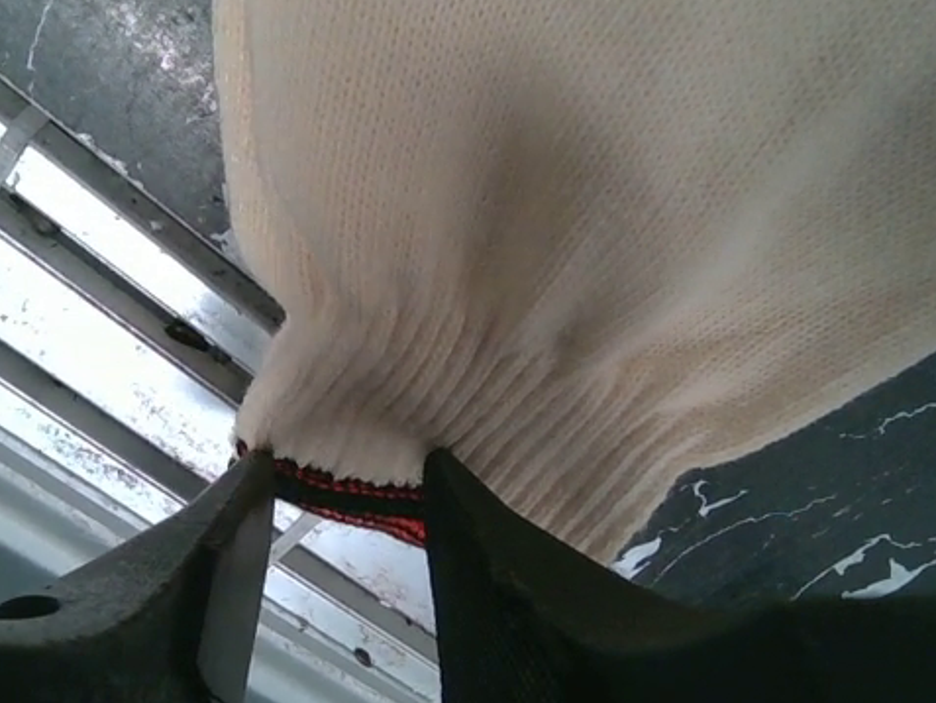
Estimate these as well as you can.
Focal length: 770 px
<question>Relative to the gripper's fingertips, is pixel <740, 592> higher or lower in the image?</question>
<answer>Lower</answer>
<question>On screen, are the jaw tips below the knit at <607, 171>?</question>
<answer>Yes</answer>
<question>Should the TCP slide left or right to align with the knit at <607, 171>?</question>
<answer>Right!</answer>
